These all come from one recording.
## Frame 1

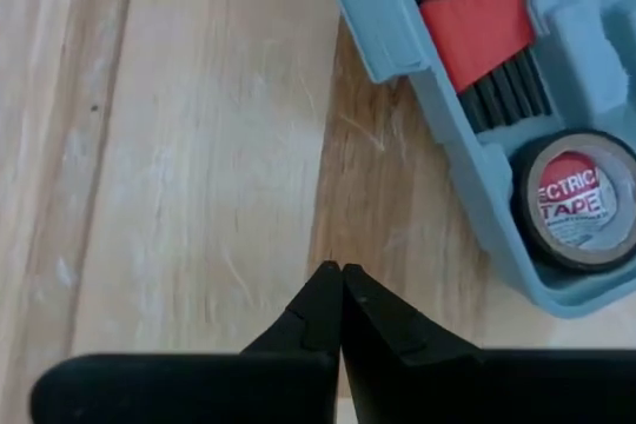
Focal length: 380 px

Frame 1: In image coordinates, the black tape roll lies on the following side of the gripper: right.
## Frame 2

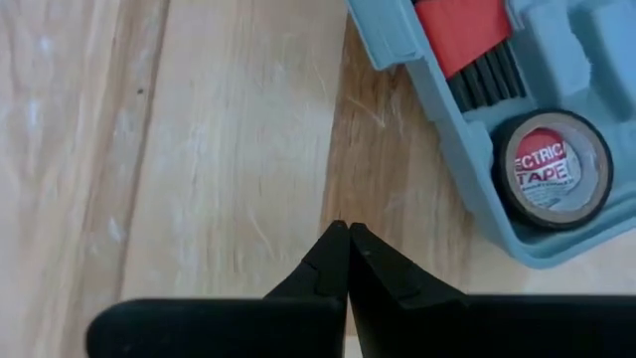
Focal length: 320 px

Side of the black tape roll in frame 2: right.
